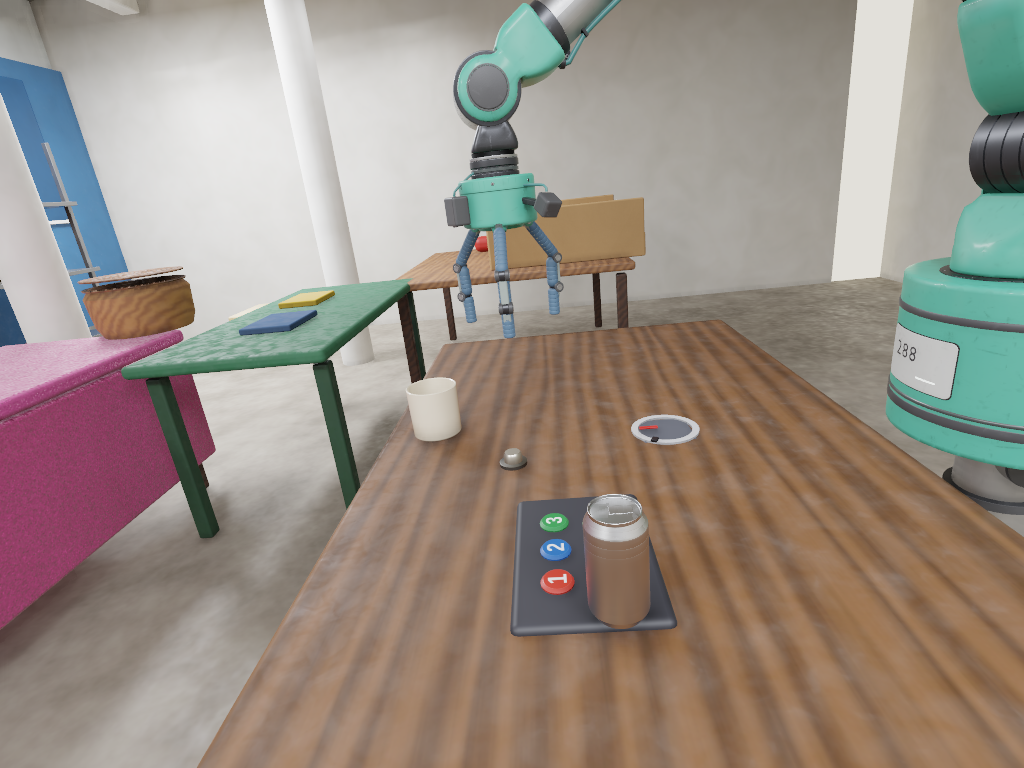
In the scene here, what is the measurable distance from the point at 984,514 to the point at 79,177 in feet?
22.80

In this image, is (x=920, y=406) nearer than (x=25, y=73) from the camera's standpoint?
Yes

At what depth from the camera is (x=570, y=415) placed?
1122 mm

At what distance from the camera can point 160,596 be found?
1.92 m

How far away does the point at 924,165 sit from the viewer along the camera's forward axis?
476.4 cm

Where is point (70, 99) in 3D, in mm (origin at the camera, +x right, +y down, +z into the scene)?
(-4240, -2732, 5223)

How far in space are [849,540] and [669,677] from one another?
32.1cm

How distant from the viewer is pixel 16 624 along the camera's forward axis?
1.86 meters

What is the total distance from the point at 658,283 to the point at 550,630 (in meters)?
5.38

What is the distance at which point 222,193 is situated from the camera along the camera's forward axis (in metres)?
5.46

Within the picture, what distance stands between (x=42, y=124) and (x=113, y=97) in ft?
2.15

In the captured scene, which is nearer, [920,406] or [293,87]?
[920,406]

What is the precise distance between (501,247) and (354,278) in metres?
3.87

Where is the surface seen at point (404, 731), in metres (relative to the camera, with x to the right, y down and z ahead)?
(-0.097, 0.315, 0.492)

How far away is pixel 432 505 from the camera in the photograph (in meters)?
0.85

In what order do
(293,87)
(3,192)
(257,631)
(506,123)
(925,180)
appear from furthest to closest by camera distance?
(925,180)
(293,87)
(3,192)
(257,631)
(506,123)

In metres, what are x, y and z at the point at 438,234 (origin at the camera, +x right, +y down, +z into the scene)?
(-0.745, -1.516, 5.514)

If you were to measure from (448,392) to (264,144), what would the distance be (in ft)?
17.58

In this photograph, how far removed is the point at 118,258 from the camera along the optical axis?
5.65 meters

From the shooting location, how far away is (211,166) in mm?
5379

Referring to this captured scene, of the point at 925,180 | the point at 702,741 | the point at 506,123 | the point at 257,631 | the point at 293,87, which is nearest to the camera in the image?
the point at 702,741

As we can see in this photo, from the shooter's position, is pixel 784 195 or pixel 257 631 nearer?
pixel 257 631

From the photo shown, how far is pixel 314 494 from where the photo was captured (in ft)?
8.20
